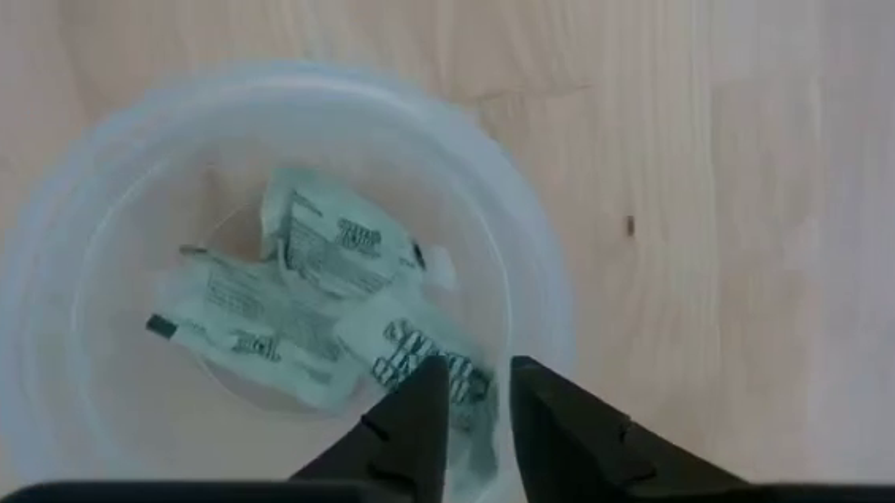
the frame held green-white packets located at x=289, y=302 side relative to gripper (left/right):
Left.
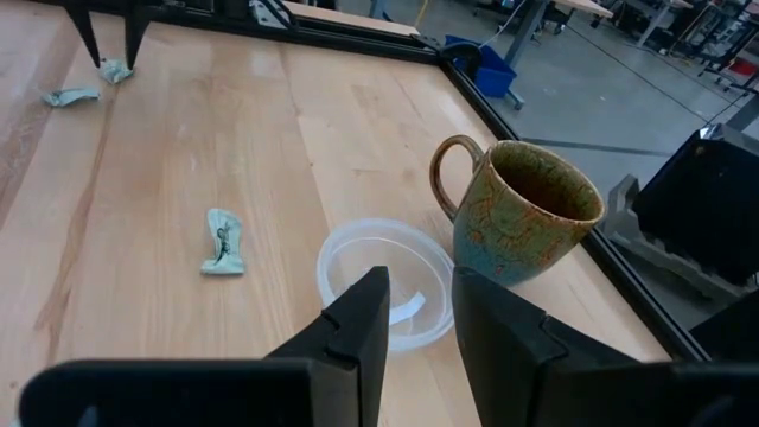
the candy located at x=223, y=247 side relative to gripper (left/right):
Left.
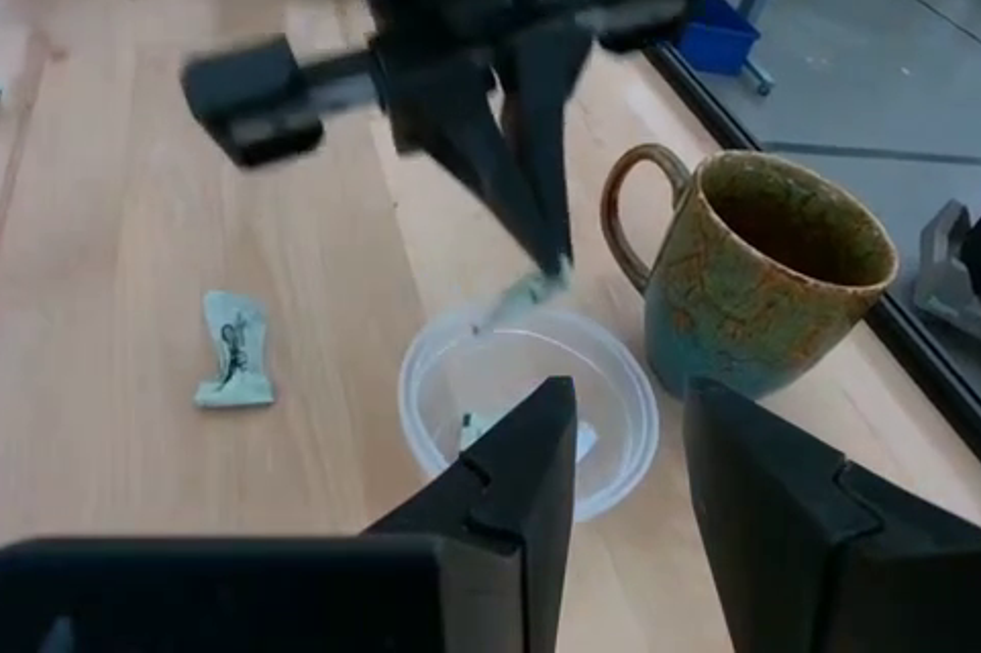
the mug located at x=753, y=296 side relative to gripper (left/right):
Right.
